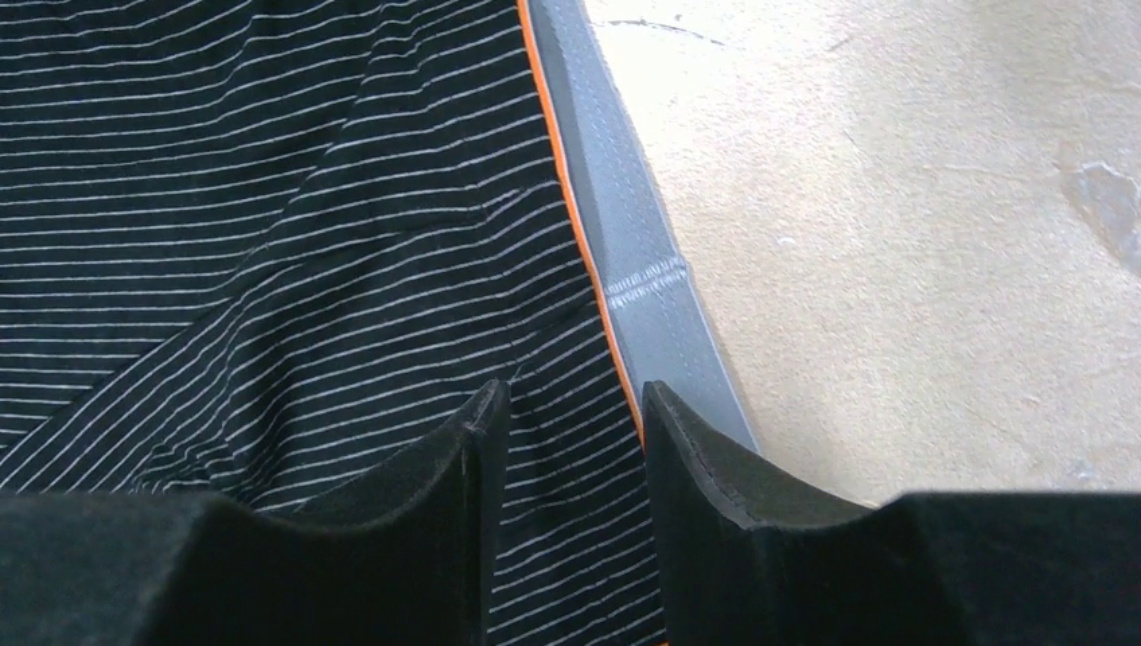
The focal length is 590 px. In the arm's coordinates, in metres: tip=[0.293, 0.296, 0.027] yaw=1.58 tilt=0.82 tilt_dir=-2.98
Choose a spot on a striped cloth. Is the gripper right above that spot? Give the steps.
Striped cloth: pixel (291, 261)
Where the gripper would land: (581, 385)
Error right in the image: about -0.081 m
Error up in the image: about 0.034 m
Image right, in the arm's axes = (cos(yaw), sin(yaw)) = (cos(1.58), sin(1.58)) = (-0.009, 1.000)
Image up, in the arm's axes = (-sin(yaw), cos(yaw)) = (-1.000, -0.009)
Move = error right * image right + error up * image up = -0.081 * (-0.009, 1.000) + 0.034 * (-1.000, -0.009) = (-0.033, -0.081) m
Target = tip + move = (0.293, 0.296) + (-0.033, -0.081) = (0.260, 0.215) m
Distance to move = sqrt((-0.033)^2 + (-0.081)^2) = 0.087 m
Lined up (within 0.02 m)? 0.087 >= 0.02, so no
